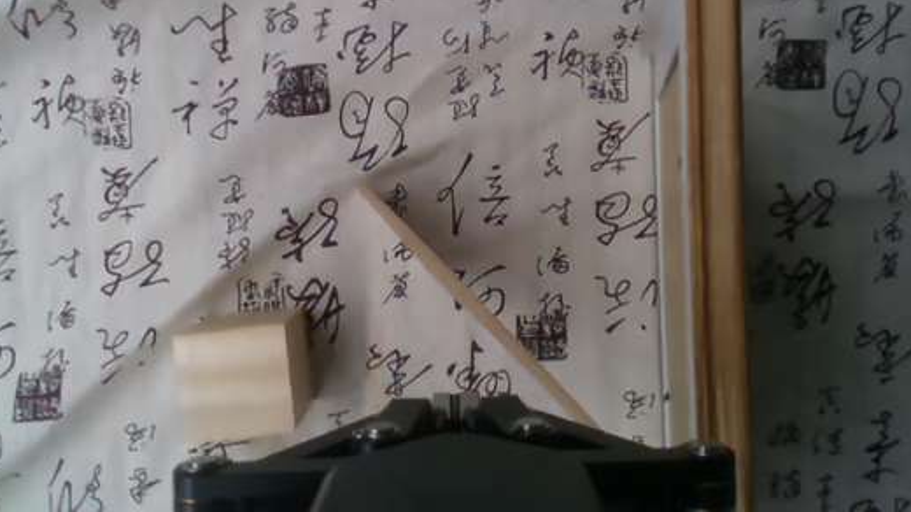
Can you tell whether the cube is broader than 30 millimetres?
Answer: Yes.
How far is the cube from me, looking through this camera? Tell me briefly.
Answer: 432 millimetres from the camera.
